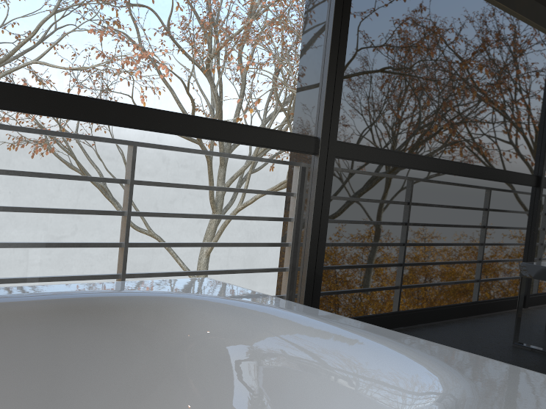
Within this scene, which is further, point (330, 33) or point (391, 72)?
point (330, 33)

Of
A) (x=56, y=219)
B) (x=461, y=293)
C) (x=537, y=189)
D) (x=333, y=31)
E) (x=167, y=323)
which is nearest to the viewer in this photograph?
(x=167, y=323)

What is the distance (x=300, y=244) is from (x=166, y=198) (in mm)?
3163

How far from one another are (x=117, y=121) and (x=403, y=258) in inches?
55.6

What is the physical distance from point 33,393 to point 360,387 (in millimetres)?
760

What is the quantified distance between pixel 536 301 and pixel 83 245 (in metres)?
4.06

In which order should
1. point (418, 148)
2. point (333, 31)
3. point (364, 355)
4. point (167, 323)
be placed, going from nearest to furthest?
point (364, 355) < point (167, 323) < point (418, 148) < point (333, 31)

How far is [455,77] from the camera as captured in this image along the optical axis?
2853 millimetres

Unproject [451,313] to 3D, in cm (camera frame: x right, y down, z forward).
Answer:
(78, 48, 281)

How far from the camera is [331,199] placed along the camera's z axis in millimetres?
3338

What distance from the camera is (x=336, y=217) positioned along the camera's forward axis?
10.9ft

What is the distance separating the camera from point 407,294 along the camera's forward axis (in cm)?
298

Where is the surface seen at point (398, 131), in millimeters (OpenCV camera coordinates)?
(592, -342, 3057)

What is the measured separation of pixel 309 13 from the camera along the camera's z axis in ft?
25.8

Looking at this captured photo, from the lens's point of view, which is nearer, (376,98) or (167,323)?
(167,323)

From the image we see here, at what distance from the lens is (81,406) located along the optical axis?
5.23 ft

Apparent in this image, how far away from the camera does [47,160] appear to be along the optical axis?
3.91 metres

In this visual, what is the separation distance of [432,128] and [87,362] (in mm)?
1897

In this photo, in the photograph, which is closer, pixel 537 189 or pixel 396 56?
pixel 537 189

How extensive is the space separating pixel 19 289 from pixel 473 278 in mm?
1841

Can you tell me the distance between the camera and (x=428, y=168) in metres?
2.93

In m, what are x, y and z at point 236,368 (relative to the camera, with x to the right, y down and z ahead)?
(-0.09, 0.43, 1.68)

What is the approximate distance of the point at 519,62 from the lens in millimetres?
2642
